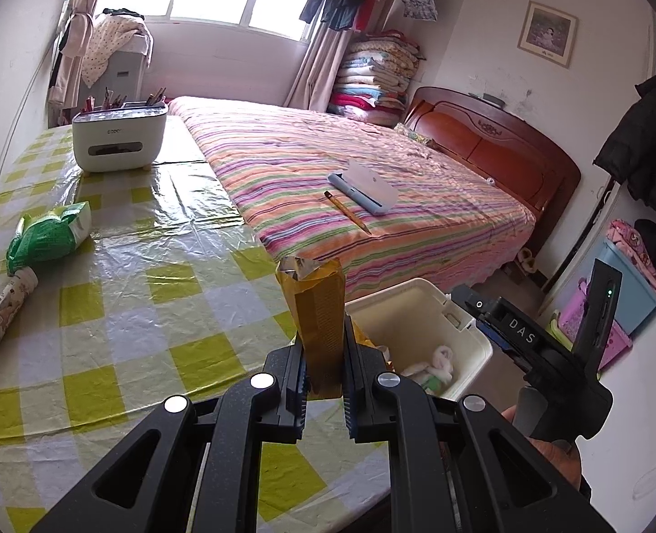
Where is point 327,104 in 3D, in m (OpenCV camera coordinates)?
(0.003, -1.704, 2.599)

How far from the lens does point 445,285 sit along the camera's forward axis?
85.5 centimetres

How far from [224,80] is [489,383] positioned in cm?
303.1

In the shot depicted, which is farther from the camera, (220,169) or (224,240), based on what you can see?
(220,169)

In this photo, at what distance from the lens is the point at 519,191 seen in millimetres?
1670

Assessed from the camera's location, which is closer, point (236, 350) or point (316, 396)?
point (316, 396)

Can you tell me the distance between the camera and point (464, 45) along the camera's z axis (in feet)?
5.759

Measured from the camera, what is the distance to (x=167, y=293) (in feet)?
0.852

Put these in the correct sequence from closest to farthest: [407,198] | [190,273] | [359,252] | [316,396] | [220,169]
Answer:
1. [316,396]
2. [190,273]
3. [359,252]
4. [220,169]
5. [407,198]

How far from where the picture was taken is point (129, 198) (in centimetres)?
36.3

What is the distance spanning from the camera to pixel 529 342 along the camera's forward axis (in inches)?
5.64

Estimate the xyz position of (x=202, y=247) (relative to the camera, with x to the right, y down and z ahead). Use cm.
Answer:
(-16.1, -2.5, 33.3)

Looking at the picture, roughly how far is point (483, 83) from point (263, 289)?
2615 millimetres

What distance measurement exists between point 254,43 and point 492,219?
2623mm

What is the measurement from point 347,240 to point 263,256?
15.2cm

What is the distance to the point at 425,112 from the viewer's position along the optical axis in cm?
222.0

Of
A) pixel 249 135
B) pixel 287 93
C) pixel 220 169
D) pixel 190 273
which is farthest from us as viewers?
pixel 287 93

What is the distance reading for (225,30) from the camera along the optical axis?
1.754m

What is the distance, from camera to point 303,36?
219.8 centimetres

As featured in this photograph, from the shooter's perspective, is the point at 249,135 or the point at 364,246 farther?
the point at 249,135

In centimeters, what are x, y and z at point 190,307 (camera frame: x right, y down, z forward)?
(-13.9, 4.3, 25.8)

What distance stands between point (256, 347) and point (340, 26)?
2.814 meters

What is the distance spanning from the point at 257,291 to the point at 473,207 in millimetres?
946
